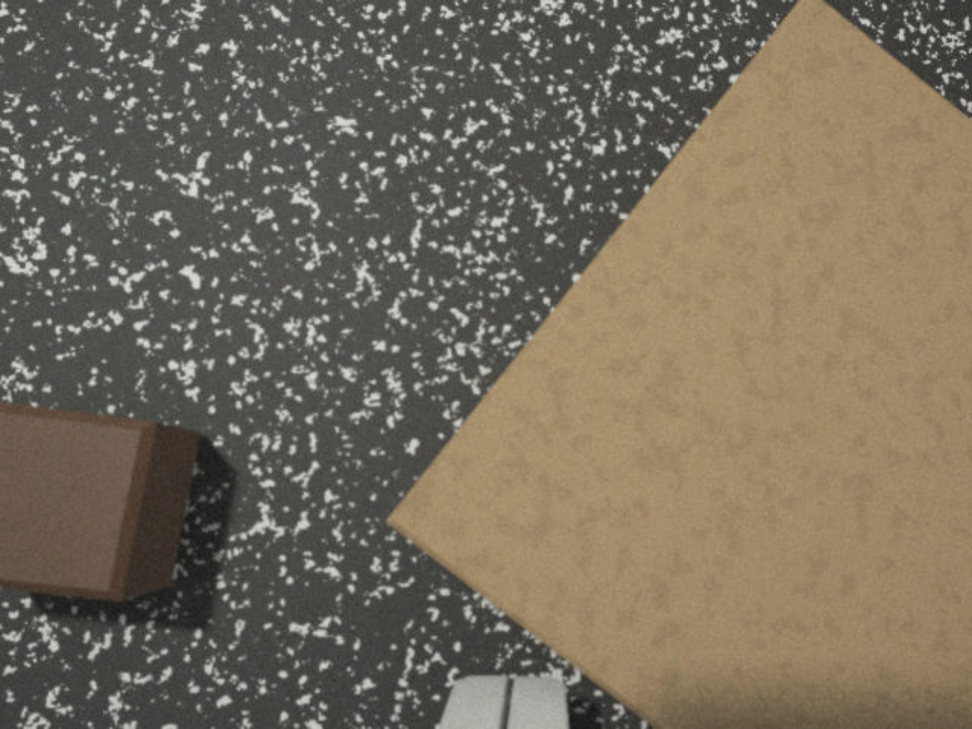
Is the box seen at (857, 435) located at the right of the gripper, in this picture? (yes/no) Yes.
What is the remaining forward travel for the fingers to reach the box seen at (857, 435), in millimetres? 15 mm.
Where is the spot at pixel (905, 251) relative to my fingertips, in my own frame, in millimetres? Right by 57 mm, then up by 55 mm, then forward by 29 mm.
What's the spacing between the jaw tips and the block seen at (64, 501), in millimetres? 63 mm.
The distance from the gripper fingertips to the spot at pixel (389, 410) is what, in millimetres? 48 mm.
